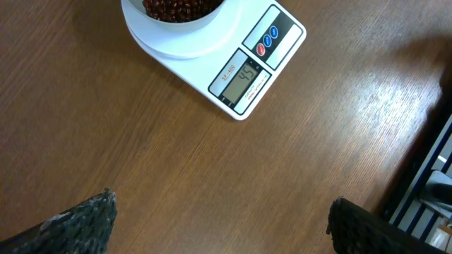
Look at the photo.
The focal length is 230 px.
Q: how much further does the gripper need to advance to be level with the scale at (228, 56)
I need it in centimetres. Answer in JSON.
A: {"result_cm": 22.6}
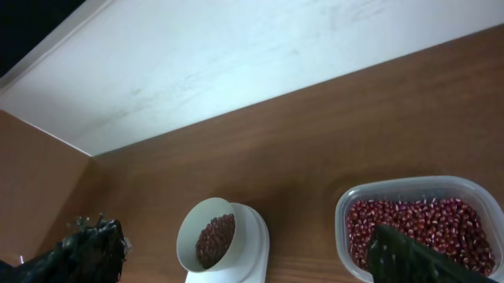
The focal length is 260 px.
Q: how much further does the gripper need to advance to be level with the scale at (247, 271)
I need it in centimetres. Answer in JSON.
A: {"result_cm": 20.1}
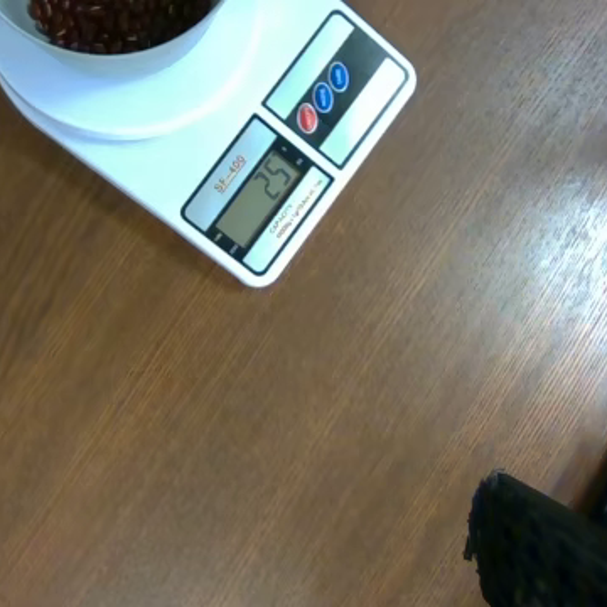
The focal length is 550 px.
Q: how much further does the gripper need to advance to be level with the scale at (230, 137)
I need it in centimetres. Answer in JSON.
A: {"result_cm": 22.6}
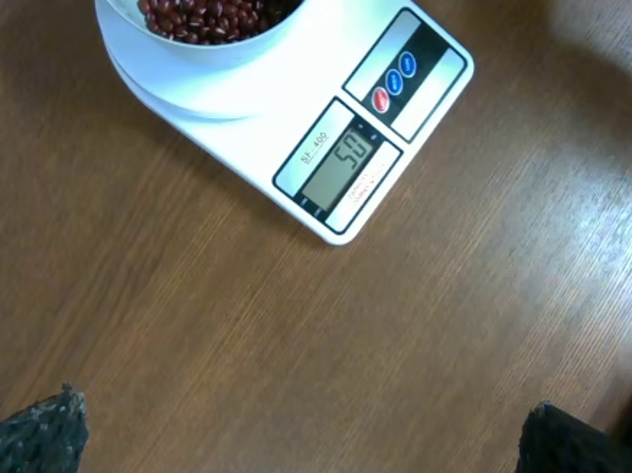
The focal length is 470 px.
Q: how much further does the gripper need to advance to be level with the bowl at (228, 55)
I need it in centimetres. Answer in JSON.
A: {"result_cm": 19.2}
